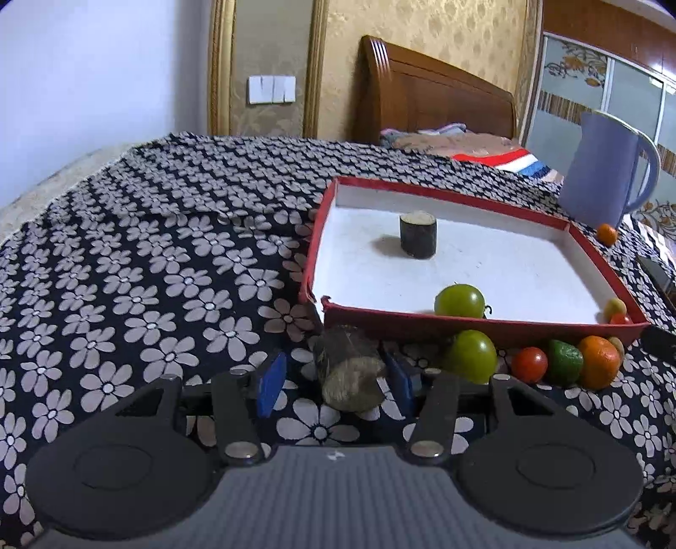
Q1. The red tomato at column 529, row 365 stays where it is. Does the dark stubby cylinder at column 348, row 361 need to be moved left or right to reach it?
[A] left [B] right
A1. B

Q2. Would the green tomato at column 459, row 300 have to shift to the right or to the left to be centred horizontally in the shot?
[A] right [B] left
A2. B

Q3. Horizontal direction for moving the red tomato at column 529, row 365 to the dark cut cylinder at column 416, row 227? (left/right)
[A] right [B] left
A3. B

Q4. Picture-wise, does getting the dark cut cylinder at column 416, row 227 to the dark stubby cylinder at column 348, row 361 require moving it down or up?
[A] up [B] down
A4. B

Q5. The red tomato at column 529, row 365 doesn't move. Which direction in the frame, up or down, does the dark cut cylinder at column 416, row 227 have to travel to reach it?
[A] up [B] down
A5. B

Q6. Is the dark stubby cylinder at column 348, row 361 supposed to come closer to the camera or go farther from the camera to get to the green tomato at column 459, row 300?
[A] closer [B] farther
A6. B

